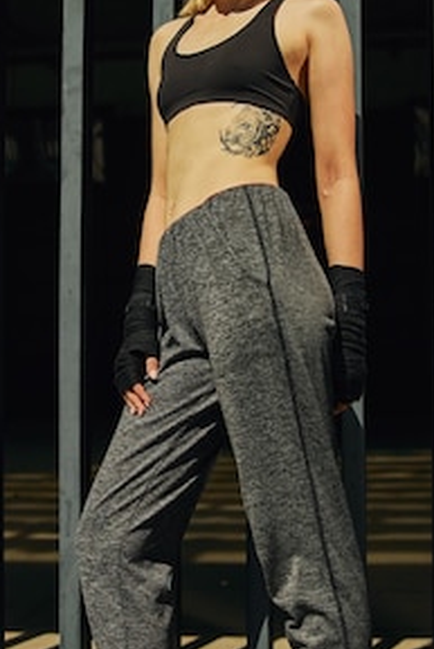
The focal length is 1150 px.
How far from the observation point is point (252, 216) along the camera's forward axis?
218 cm

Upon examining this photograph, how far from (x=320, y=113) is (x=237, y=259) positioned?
1.15 ft

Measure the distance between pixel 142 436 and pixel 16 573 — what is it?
11.0 ft

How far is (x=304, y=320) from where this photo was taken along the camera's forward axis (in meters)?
2.14

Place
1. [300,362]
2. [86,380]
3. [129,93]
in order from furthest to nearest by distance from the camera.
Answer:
[129,93] → [86,380] → [300,362]

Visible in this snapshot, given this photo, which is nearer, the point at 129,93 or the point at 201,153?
the point at 201,153

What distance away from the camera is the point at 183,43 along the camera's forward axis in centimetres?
238

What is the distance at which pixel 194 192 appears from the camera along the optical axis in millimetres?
2262

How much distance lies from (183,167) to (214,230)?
17 cm

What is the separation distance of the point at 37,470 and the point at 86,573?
7.63 meters

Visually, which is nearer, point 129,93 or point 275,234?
point 275,234

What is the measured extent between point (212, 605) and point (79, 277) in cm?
240

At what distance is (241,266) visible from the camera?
2151mm

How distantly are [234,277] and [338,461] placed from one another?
1.36 ft

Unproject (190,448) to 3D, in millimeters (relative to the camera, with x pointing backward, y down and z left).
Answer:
(-2253, 241, 52)

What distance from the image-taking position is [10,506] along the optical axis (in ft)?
24.9

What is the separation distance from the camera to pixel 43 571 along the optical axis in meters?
5.41

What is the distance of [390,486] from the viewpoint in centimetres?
825

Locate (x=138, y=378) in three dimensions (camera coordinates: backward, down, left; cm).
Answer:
(-229, 11, 15)

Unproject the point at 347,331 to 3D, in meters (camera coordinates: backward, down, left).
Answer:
(-2.16, 0.01, -0.25)

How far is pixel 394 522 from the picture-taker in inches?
264

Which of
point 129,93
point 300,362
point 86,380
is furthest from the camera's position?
point 129,93

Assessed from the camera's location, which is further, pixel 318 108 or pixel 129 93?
pixel 129 93
